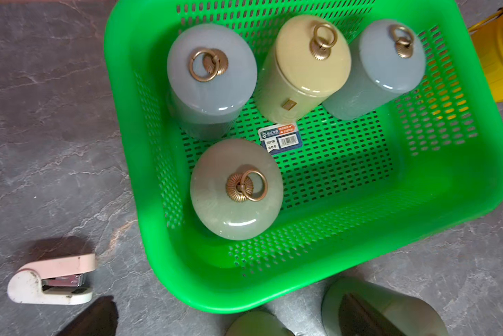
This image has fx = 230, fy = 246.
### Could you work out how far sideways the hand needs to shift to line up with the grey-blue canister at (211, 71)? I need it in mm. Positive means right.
-14

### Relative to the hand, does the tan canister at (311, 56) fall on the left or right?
right

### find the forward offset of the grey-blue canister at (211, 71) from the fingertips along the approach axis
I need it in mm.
147

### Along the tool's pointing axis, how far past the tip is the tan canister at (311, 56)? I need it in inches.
6.9

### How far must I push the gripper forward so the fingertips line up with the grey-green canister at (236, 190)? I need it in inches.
3.7

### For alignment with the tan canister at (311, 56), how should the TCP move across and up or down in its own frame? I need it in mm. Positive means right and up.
[78, 80]

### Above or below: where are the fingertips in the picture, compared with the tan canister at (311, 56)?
below

